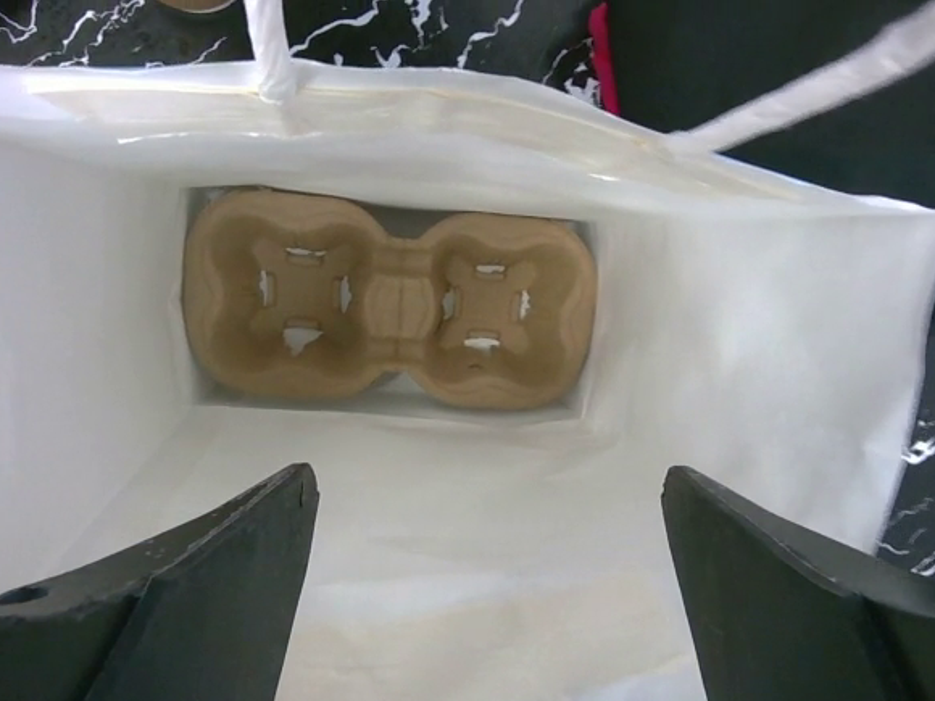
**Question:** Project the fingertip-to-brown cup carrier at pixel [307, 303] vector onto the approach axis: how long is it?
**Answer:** About 19.5 cm.

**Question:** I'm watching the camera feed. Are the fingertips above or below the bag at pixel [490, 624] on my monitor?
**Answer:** Above.

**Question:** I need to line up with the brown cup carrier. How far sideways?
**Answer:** Left: 10.7 cm.

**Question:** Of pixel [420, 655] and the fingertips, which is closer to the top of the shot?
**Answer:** The fingertips.

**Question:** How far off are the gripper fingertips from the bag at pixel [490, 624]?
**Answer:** About 6.5 cm.

